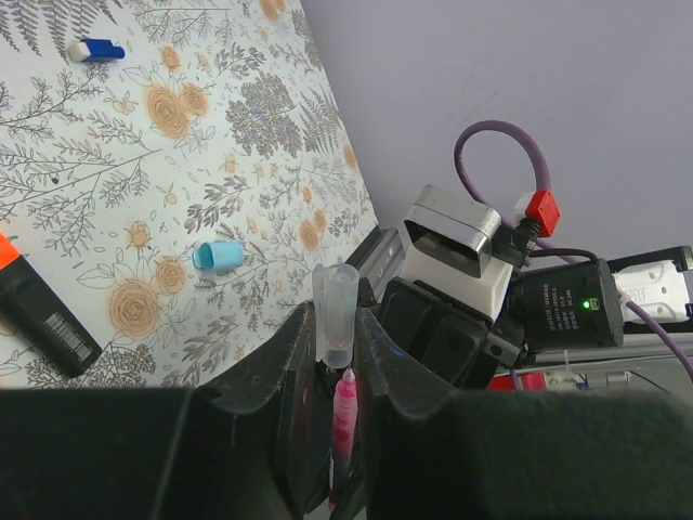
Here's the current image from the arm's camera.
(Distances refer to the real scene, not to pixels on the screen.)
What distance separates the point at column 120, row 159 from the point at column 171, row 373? 16.1 centimeters
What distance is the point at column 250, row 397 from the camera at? 7.1 centimeters
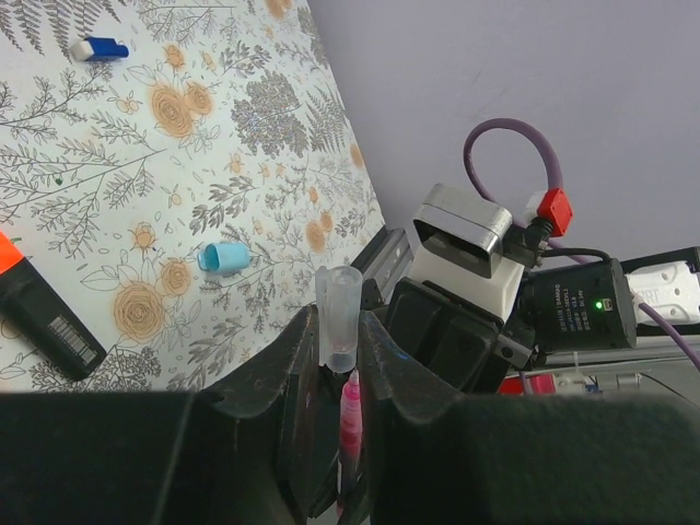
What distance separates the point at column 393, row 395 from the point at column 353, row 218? 56.1 centimeters
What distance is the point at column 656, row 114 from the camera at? 57.6 centimeters
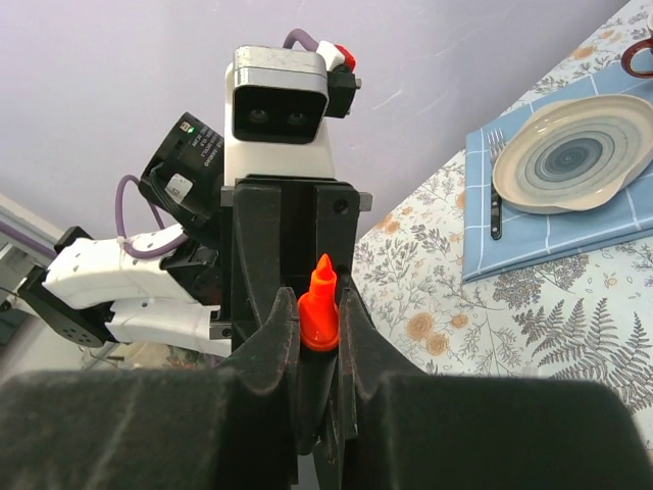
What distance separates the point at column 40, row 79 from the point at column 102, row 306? 35.1 centimeters
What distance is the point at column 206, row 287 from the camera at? 33.8 centimeters
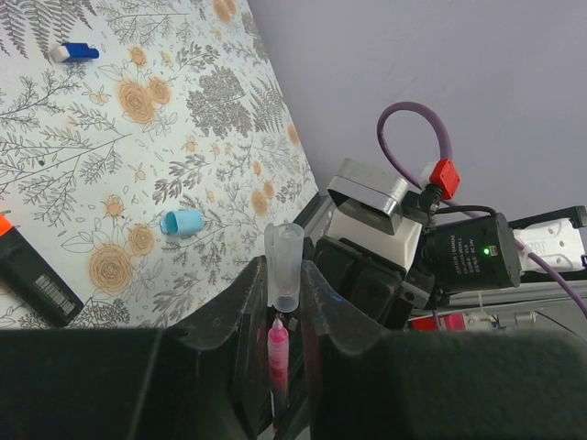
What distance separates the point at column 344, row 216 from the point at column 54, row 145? 23.0 centimeters
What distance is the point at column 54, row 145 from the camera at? 27.8 centimeters
